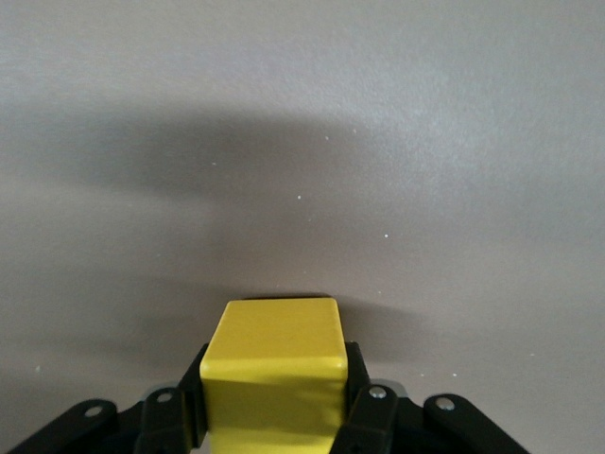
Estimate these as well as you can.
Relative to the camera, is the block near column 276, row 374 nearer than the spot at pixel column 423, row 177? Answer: Yes
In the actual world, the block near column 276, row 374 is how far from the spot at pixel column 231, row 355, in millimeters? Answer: Roughly 17 millimeters in a straight line.
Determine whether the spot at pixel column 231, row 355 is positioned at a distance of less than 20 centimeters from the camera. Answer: Yes
